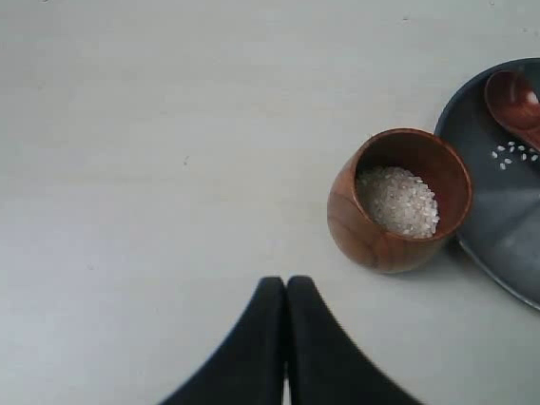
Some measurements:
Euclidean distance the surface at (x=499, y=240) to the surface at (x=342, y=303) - 11.8 cm
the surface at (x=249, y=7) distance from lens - 38.5 cm
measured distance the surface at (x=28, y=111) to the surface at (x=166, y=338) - 19.1 cm
